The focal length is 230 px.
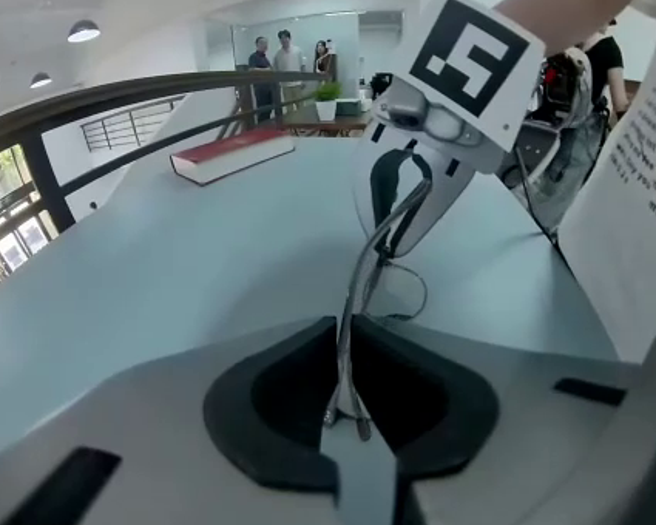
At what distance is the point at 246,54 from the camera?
11.895 feet

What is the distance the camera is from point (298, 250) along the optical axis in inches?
10.82

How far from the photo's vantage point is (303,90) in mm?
3251

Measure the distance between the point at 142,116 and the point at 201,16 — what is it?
2.305 metres

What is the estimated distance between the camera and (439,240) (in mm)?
268

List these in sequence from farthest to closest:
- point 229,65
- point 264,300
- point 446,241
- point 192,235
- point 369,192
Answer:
point 229,65
point 192,235
point 446,241
point 264,300
point 369,192

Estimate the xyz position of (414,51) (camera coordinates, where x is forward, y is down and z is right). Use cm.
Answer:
(9.3, -11.9, 5.0)

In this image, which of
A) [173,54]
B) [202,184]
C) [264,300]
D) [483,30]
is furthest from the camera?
[173,54]

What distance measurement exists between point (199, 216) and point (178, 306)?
0.596ft

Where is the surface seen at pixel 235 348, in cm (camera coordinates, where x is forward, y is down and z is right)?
(18.1, 6.9, -7.2)

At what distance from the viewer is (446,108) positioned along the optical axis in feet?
0.375

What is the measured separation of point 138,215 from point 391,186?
44.7 cm

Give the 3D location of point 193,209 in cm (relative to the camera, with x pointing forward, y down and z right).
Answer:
(37.0, -8.4, -23.5)

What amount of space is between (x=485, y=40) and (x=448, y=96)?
37 millimetres

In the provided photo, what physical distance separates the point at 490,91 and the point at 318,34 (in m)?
5.527

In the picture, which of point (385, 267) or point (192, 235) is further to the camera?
point (192, 235)

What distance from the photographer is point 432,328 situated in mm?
185

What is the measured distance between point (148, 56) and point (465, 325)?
5.663 m

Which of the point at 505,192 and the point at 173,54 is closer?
the point at 505,192

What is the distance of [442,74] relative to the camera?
93 mm

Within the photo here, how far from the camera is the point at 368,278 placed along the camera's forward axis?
0.764ft

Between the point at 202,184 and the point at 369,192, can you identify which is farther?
the point at 202,184

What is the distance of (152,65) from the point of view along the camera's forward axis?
2773 millimetres
